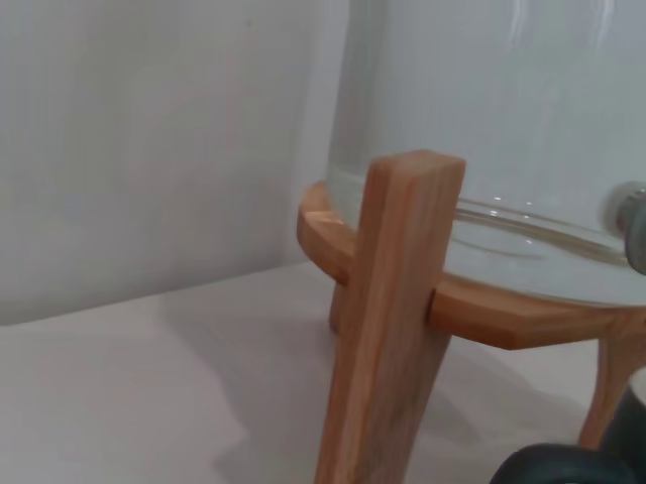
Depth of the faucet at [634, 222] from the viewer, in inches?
8 inches

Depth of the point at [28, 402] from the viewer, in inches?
11 inches

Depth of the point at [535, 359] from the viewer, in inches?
15 inches

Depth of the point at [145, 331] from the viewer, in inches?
13 inches

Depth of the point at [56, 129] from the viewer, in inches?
12 inches

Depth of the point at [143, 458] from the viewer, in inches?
10 inches

